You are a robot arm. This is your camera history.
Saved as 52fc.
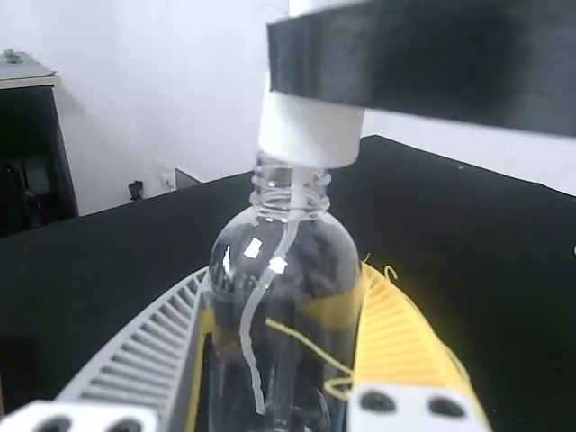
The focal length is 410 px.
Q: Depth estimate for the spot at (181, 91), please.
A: Approx. 126.0 centimeters.
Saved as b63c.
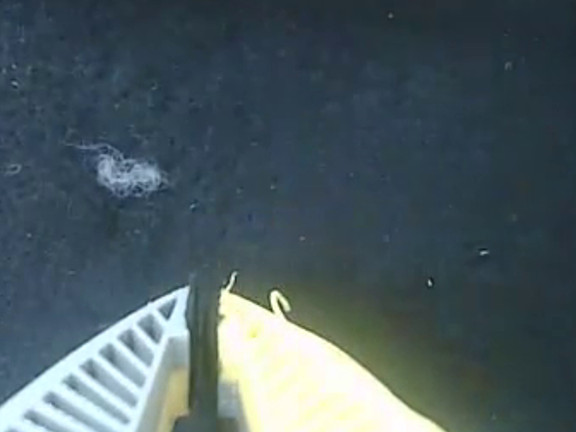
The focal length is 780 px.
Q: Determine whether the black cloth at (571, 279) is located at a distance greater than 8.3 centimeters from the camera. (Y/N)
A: Y.
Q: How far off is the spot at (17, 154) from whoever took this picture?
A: Approx. 17.7 centimeters.
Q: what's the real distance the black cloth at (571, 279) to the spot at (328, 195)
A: Approx. 5.7 centimeters.
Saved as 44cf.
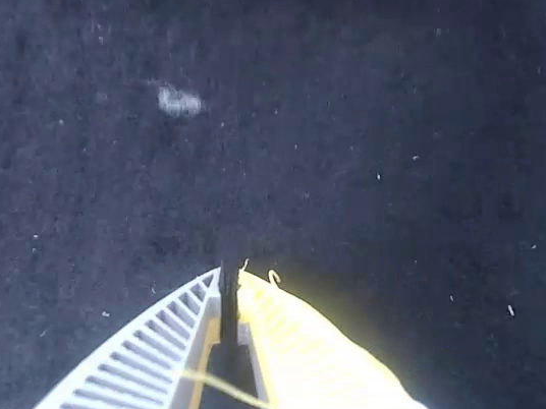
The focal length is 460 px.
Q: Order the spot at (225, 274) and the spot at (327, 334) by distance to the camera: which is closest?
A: The spot at (327, 334).
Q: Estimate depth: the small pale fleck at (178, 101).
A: Approx. 15.0 centimeters.
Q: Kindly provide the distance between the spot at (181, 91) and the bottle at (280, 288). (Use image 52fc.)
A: Approx. 125.8 centimeters.
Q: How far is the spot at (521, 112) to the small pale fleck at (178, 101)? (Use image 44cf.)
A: Approx. 11.2 centimeters.
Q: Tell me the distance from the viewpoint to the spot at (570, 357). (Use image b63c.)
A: Approx. 17.4 centimeters.
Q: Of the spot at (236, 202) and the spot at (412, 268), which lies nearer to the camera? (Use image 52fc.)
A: The spot at (412, 268).
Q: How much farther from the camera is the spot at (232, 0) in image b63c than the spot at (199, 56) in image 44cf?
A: 3.6 centimeters.
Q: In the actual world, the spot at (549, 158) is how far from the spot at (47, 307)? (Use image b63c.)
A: Approx. 11.9 centimeters.
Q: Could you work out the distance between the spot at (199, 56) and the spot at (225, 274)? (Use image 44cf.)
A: Approx. 7.1 centimeters.
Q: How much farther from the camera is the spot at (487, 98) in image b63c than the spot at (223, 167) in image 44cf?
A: 3.8 centimeters.
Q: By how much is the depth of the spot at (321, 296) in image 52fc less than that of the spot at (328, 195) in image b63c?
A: 7.7 centimeters.
